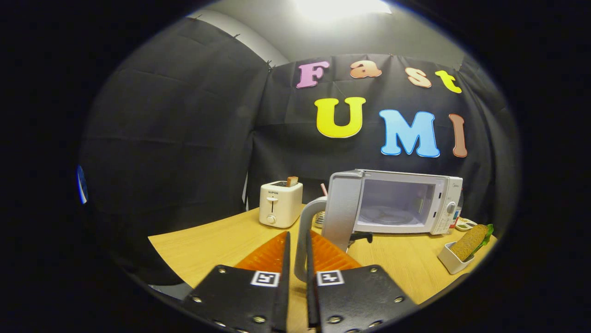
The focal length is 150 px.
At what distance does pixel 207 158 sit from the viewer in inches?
28.38

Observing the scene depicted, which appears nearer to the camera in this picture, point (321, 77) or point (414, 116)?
point (414, 116)

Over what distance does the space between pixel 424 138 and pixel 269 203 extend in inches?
33.05

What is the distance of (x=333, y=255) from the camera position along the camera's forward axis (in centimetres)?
9.1

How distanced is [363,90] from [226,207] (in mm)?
1210

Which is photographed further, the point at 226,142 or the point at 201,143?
the point at 226,142

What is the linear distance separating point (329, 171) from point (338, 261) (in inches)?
30.22

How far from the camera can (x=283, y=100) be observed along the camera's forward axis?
0.98 metres

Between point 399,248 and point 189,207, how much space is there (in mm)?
926

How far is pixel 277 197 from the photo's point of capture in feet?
1.59

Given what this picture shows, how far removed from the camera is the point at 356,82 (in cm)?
78.8

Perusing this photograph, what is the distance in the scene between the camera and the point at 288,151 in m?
0.94

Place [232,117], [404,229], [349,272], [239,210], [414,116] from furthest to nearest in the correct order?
[239,210] > [232,117] > [414,116] > [404,229] > [349,272]

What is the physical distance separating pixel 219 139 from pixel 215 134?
4.6cm

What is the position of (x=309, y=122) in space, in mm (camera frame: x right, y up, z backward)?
(58, 350, -883)

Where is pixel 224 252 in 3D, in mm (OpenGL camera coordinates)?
(-177, -215, -277)

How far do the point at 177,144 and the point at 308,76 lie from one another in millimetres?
1034

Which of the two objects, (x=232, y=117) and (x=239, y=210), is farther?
(x=239, y=210)

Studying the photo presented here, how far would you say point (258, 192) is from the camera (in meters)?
1.00

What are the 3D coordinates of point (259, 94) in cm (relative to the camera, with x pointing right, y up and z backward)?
(-31.4, 69.5, -100.5)

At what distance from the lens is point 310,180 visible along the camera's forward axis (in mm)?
878

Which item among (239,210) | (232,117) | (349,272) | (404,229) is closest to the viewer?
(349,272)

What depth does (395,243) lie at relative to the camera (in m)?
0.35
